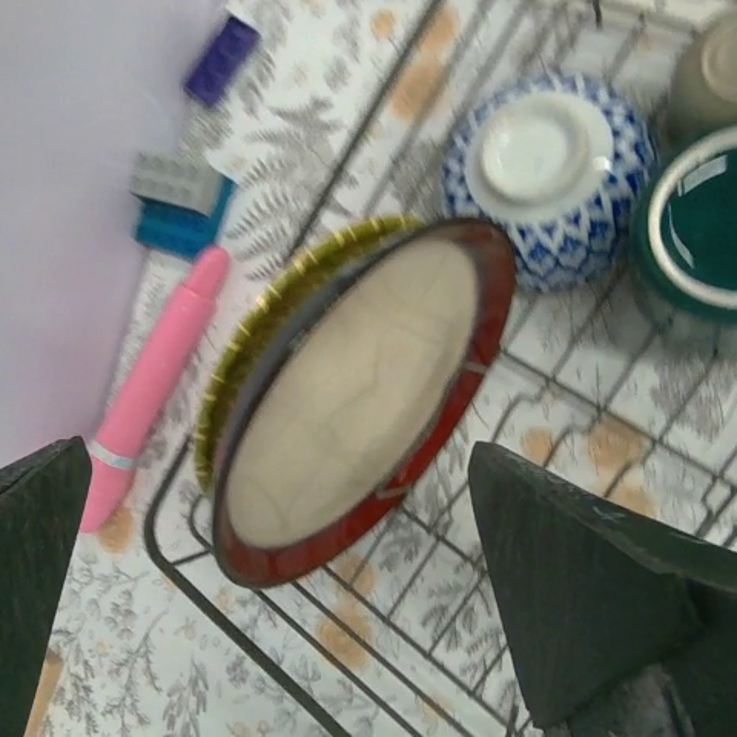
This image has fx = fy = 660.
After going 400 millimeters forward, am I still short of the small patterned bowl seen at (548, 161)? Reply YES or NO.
NO

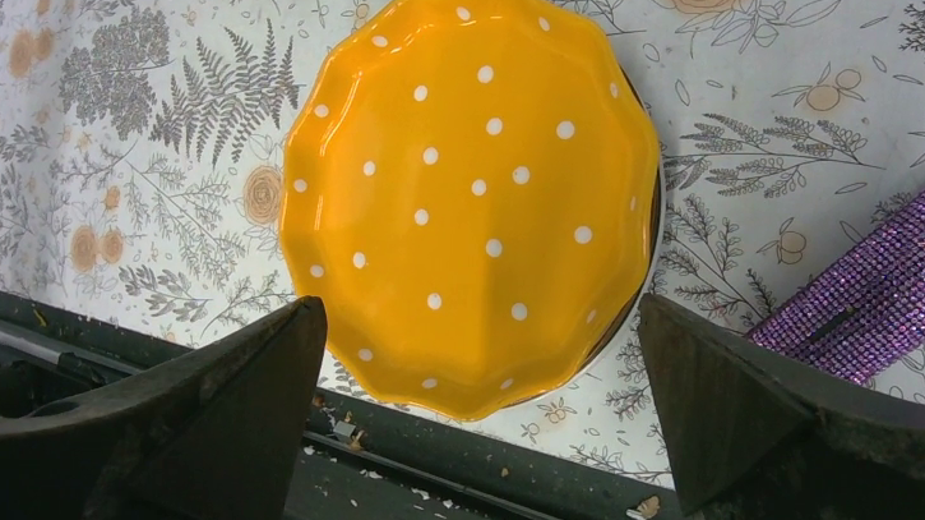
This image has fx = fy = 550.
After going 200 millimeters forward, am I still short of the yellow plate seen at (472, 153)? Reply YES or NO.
NO

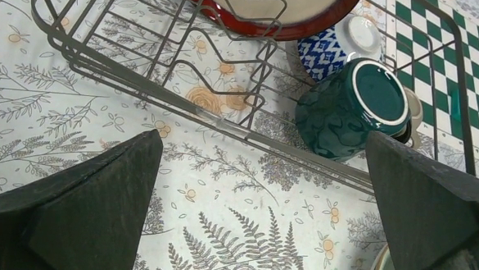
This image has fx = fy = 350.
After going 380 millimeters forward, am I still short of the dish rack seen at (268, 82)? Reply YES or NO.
NO

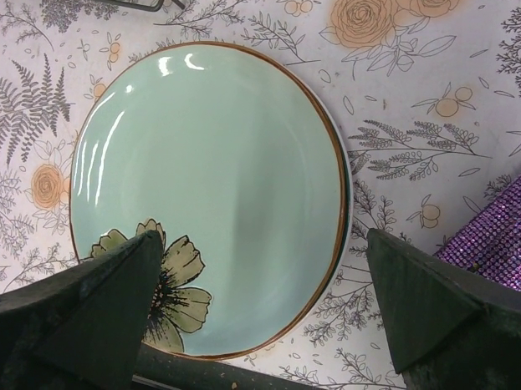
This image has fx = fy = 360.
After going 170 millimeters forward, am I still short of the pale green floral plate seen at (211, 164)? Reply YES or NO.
NO

